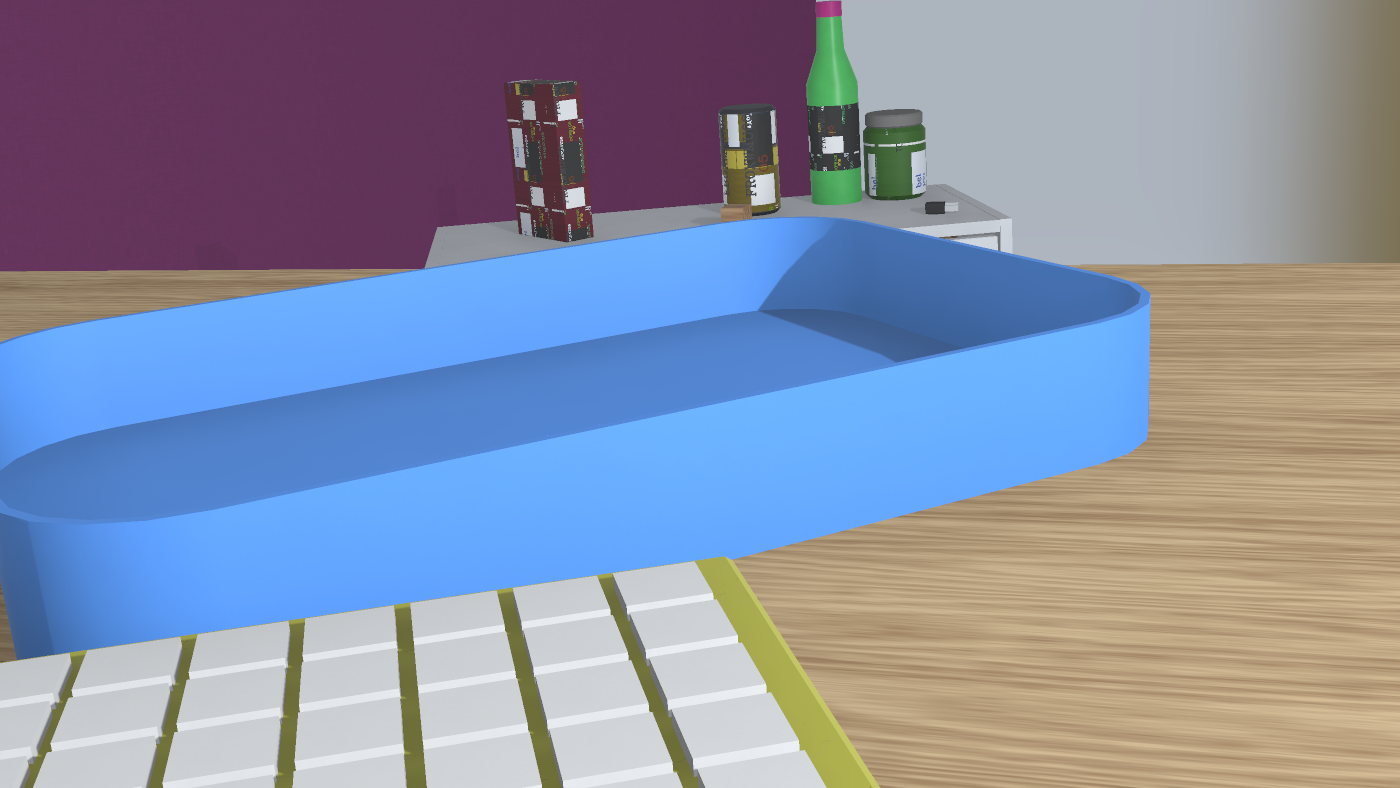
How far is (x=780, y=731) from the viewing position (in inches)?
8.96

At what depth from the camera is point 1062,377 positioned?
1.211 feet

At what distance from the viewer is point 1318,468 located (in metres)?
0.367

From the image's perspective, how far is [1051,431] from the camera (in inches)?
14.62

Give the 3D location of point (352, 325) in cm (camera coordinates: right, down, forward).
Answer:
(-11.1, -2.2, 49.0)

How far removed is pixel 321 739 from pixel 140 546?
6.9 centimetres

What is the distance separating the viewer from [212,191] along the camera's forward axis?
362.8 cm

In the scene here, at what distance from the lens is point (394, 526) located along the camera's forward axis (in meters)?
0.300

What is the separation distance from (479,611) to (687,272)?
0.277m

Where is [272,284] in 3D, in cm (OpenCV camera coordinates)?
(-19.0, -4.9, 68.1)

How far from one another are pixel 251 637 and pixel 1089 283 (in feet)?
0.829

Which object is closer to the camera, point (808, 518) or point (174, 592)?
point (174, 592)

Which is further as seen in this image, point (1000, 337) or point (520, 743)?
point (1000, 337)

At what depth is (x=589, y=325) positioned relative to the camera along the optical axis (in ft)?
1.730

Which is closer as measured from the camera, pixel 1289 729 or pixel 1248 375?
pixel 1289 729

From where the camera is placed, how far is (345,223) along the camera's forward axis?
3.944 metres

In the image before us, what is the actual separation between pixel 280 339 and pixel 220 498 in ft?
0.324

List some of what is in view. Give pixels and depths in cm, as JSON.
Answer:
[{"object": "tray", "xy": [532, 376], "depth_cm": 48.7}]
